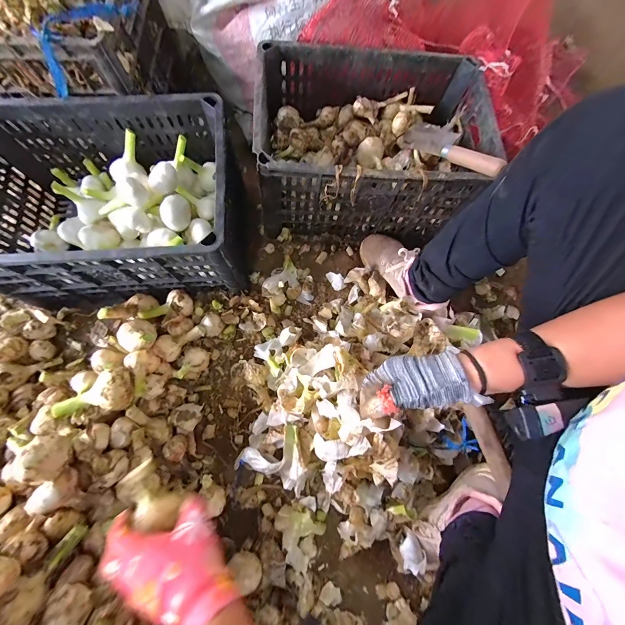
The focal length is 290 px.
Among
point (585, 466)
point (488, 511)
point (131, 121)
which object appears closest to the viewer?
point (585, 466)

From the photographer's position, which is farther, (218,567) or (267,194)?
(267,194)

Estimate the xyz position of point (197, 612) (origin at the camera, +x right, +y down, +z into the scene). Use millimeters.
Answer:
(-104, 273, 260)

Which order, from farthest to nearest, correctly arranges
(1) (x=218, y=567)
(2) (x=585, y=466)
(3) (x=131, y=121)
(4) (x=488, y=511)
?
(3) (x=131, y=121) > (4) (x=488, y=511) > (1) (x=218, y=567) > (2) (x=585, y=466)

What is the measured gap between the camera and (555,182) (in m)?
0.28

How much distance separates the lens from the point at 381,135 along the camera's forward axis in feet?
2.05

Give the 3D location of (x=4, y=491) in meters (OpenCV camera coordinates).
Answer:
(-0.440, 0.256, 0.409)

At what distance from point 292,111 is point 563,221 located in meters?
0.53

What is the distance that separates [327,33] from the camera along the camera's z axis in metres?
0.54

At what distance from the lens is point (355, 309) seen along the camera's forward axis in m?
0.62

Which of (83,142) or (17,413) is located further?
(83,142)

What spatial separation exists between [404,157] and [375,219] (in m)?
0.13

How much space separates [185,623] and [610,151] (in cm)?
55.8

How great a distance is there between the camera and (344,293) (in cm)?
65.2

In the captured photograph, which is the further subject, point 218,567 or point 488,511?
point 488,511

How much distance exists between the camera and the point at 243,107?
70.3cm

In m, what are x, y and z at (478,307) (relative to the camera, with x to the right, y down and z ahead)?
(0.390, -0.012, 0.671)

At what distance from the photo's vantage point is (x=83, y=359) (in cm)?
58.4

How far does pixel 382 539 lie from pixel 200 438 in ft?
1.28

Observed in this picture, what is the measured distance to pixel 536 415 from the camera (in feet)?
0.91

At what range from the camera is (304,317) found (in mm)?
628

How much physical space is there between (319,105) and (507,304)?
2.061 ft

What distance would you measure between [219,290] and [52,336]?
0.35m
